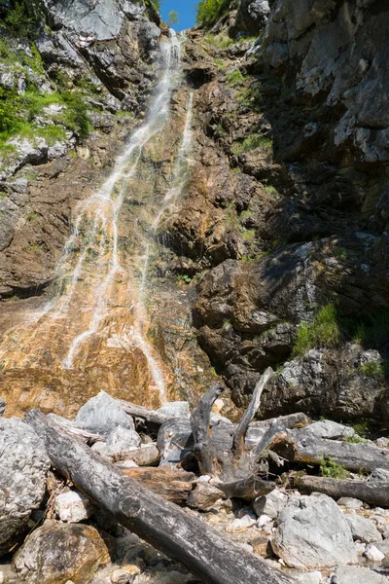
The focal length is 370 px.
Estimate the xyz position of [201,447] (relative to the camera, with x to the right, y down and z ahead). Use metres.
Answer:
(0.08, 1.67, 3.95)

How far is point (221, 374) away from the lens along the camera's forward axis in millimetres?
8508

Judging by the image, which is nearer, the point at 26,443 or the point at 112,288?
the point at 26,443

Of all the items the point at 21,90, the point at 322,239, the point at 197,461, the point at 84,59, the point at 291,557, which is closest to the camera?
the point at 291,557

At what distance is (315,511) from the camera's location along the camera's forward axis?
293cm

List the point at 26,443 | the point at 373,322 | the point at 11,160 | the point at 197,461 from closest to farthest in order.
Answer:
the point at 26,443
the point at 197,461
the point at 373,322
the point at 11,160

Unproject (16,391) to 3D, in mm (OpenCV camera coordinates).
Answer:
(-3236, 1807, 6625)

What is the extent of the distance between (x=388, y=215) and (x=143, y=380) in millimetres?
6097

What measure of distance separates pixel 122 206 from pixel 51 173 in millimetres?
2760

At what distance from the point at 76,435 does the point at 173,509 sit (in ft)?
6.30

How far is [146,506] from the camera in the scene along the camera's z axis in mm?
2645

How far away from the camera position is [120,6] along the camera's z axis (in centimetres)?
1870

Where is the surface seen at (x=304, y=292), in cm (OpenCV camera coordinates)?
(223, 1, 739)

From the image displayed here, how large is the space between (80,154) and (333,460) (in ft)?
44.9

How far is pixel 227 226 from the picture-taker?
10.5 meters

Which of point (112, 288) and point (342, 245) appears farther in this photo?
point (112, 288)

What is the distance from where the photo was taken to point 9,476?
9.61 ft

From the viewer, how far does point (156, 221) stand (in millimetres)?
11703

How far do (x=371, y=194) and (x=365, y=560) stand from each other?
25.9 feet

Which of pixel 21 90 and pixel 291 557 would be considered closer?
pixel 291 557

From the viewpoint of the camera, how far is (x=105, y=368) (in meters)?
7.44

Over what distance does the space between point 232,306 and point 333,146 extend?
5406 mm

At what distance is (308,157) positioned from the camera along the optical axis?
1080cm
